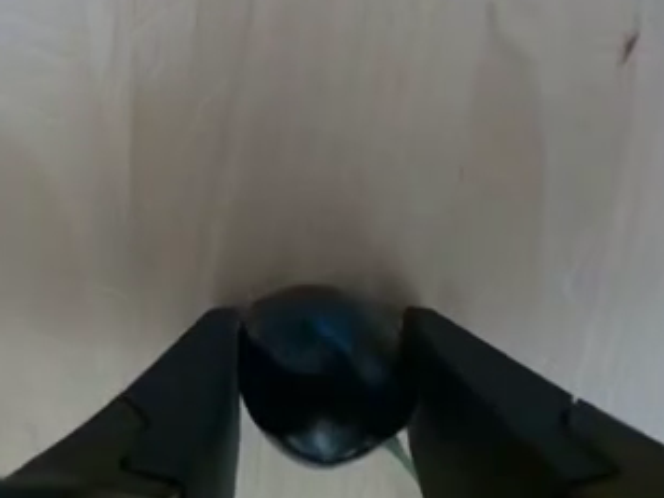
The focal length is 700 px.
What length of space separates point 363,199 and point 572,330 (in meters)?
0.04

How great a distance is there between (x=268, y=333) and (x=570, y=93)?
0.06 metres

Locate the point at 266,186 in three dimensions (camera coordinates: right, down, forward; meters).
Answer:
(-0.010, -0.009, 0.103)

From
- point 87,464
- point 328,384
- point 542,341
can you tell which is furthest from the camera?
point 542,341

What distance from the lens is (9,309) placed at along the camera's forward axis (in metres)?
0.11

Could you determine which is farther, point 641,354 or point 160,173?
point 641,354

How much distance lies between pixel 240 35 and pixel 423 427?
0.183 ft

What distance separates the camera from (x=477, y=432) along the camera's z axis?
7.0 cm

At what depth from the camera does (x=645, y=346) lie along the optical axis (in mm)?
122

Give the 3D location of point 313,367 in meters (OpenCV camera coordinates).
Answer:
(-0.003, 0.015, 0.092)

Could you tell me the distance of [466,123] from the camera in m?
0.10

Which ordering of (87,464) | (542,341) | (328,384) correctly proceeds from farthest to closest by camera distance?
(542,341), (328,384), (87,464)

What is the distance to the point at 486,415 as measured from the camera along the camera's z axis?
0.08 meters

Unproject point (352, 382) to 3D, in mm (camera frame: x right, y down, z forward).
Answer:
(2, 17, 93)

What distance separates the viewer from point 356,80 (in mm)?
99

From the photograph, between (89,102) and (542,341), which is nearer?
(89,102)

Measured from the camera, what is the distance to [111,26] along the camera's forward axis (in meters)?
0.09

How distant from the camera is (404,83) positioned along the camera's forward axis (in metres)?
0.10

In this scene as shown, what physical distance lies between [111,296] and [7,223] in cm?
1.9

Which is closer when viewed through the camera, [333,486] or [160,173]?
[160,173]

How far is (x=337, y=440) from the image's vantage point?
0.307ft

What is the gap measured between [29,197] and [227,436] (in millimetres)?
47

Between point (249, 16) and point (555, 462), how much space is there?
66mm
